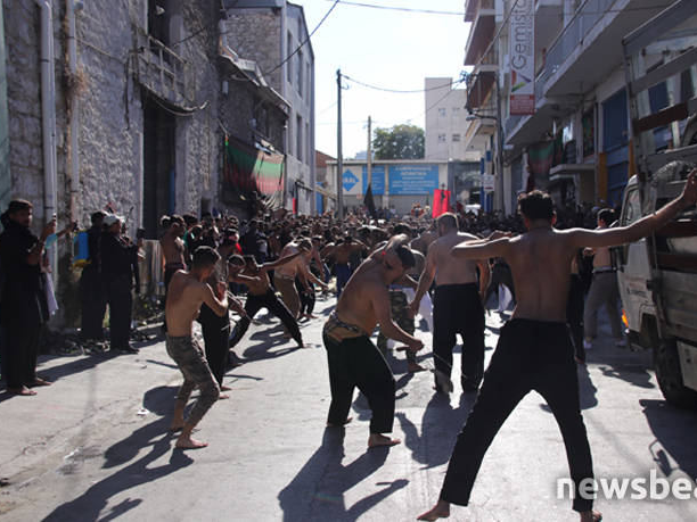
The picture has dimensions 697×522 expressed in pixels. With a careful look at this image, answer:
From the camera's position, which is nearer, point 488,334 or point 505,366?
point 505,366

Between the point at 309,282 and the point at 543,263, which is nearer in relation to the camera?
the point at 543,263

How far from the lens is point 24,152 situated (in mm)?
8901

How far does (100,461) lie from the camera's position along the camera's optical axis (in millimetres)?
5033

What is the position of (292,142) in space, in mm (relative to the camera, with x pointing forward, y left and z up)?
(31661, 2682, 5655)

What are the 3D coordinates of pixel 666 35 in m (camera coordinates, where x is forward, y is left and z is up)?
(5.56, -2.73, 1.93)

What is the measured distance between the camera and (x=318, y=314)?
44.7 ft

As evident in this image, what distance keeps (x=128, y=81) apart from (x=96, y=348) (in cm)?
623

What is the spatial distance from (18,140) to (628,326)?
25.8ft

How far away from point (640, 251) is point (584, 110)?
14800 mm

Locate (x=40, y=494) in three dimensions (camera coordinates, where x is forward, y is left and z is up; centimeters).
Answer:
(438, 200, -152)

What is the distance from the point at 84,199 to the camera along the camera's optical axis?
1097cm

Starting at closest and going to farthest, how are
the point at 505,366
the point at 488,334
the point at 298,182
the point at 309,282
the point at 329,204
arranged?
the point at 505,366 < the point at 488,334 < the point at 309,282 < the point at 298,182 < the point at 329,204

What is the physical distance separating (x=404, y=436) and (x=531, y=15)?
20283 millimetres

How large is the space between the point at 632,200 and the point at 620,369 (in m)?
1.97

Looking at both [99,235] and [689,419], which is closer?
[689,419]

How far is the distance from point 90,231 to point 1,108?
1.83 meters

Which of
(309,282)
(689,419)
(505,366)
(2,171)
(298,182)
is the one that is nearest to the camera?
(505,366)

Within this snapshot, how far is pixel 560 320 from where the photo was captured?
355 centimetres

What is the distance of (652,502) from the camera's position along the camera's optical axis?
3.78 meters

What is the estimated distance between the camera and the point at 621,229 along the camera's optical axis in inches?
136

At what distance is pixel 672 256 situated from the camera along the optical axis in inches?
197

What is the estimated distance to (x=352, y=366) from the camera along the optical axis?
506 centimetres
